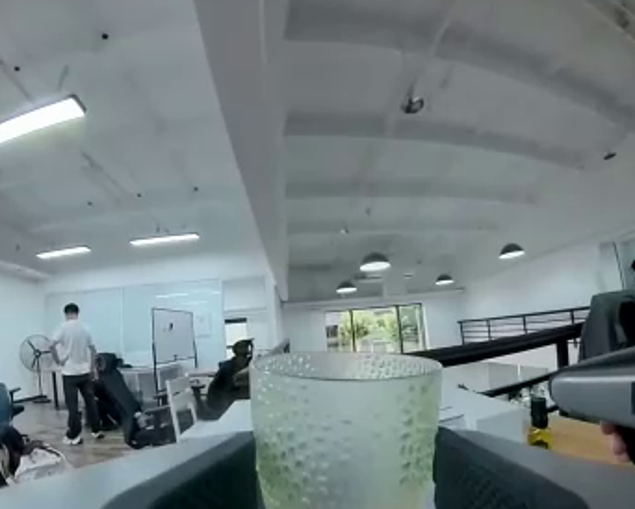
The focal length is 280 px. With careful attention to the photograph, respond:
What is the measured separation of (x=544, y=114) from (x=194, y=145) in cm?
545.2

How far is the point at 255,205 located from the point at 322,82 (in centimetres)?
198.0

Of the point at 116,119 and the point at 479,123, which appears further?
the point at 479,123

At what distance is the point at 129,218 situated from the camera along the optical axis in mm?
5633

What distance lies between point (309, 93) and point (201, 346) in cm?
540.9

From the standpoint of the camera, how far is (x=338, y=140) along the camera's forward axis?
4.296m

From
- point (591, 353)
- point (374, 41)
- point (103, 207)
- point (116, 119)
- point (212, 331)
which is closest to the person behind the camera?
point (591, 353)

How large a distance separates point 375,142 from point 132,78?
3.412 m

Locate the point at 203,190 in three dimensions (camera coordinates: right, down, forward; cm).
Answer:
(-215.3, -123.7, 521.6)

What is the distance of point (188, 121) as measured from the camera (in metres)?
3.558

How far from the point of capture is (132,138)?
3601mm

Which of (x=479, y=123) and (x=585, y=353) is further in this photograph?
(x=479, y=123)

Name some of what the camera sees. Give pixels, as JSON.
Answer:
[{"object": "cup", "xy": [344, 465]}]

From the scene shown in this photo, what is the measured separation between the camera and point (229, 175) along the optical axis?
494.5 cm

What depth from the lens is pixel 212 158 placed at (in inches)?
174.96

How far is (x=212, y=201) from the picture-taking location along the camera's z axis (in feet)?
18.514

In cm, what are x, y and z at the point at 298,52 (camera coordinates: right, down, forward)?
(-24.7, -221.1, 282.5)

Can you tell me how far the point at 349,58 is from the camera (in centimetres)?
294.3
